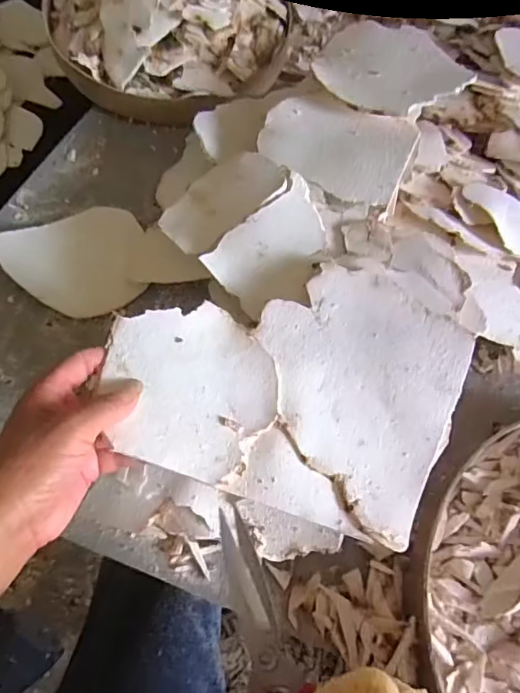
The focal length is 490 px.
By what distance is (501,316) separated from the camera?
16.73 inches

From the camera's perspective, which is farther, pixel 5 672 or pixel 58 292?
pixel 58 292

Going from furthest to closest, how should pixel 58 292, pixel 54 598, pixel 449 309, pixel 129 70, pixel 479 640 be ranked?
1. pixel 54 598
2. pixel 129 70
3. pixel 58 292
4. pixel 449 309
5. pixel 479 640

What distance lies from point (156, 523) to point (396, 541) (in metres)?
0.17

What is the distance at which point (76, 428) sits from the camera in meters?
0.27

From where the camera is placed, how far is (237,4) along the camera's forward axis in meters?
0.55

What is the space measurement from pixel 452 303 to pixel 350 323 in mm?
87

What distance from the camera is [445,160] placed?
492 millimetres

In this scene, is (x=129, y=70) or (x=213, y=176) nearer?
(x=213, y=176)

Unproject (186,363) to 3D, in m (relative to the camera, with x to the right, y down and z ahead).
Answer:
(-0.051, 0.011, 0.336)

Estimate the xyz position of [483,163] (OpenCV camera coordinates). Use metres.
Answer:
(0.244, -0.200, 0.532)

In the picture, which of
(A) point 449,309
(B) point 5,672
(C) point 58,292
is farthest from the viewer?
(C) point 58,292

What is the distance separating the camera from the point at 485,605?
1.083ft

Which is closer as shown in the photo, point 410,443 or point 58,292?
point 410,443

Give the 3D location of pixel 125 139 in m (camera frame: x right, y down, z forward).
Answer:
(-0.157, -0.243, 0.572)

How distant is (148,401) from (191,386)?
3.0cm

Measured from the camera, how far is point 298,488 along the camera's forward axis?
31.7 cm

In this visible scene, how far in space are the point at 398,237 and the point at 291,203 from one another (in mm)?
94

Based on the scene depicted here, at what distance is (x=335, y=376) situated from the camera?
346 mm

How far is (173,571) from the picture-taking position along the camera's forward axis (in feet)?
1.19

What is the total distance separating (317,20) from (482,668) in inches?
29.50

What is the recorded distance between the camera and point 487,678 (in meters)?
0.32

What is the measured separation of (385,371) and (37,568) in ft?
2.57
